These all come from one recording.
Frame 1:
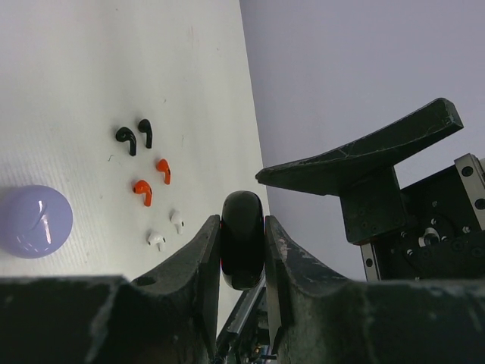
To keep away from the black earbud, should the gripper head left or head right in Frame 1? right
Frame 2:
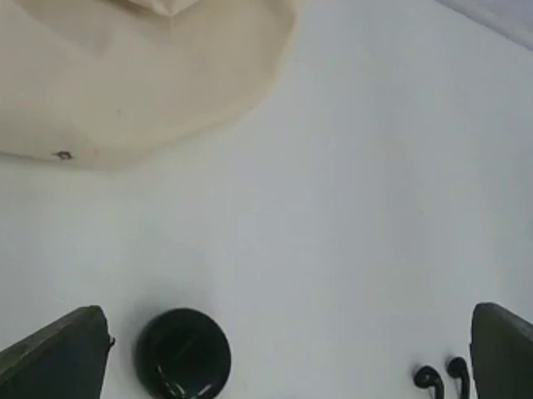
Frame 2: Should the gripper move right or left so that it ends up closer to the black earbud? right
